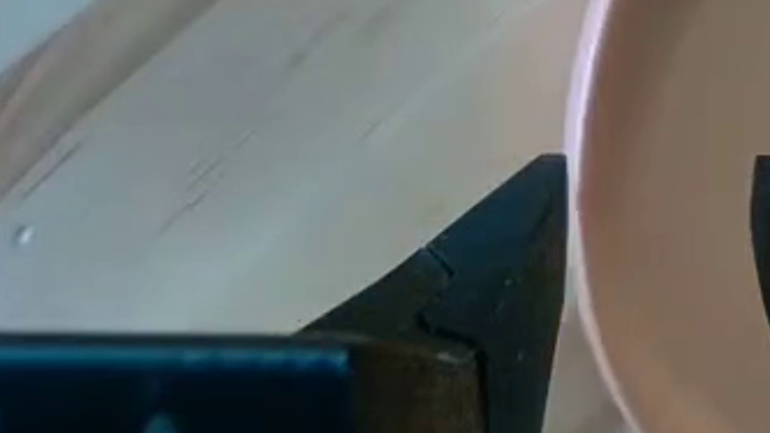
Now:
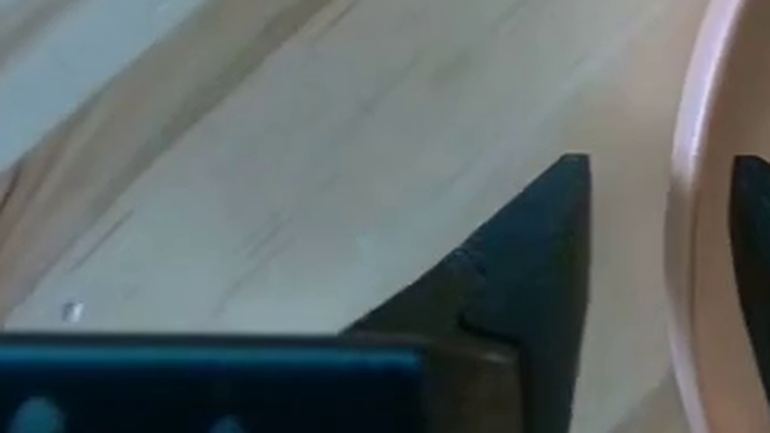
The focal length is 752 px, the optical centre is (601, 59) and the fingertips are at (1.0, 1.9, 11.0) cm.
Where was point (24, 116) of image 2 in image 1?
out of view
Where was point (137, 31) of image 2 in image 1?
out of view
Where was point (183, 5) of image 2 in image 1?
out of view
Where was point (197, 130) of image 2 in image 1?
[141, 74]
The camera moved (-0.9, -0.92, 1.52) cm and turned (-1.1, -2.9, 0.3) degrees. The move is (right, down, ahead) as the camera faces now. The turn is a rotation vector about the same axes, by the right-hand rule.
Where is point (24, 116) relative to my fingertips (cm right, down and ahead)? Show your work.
In image 1: out of view, so can't triangulate
Depth ≈ 9.0 cm
Right of the camera = (x − centre x) × depth ÷ focal length = (24 − 601) × 9.0 ÷ 752 = -6.9 cm
Down from the camera = (y − centre y) × depth ÷ focal length = (116 − 59) × 9.0 ÷ 752 = 0.7 cm
From the fingertips = (right, down, depth) − fingertips = (-6.9, 0.7, 9.0) − (1.0, 1.9, 11.0) = (-7.9, -1.2, -2.0) cm
Would the fingertips close on that exact spot? no
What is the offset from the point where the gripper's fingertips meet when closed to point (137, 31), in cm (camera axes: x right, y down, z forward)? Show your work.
In image 1: out of view, so can't triangulate
Depth ≈ 9.3 cm
Right of the camera = (x − centre x) × depth ÷ focal length = (137 − 601) × 9.3 ÷ 752 = -5.7 cm
Down from the camera = (y − centre y) × depth ÷ focal length = (31 − 59) × 9.3 ÷ 752 = -0.3 cm
From the fingertips = (right, down, depth) − fingertips = (-5.7, -0.3, 9.3) − (1.0, 1.9, 11.0) = (-6.7, -2.2, -1.7) cm
Would the fingertips close on that exact spot? no
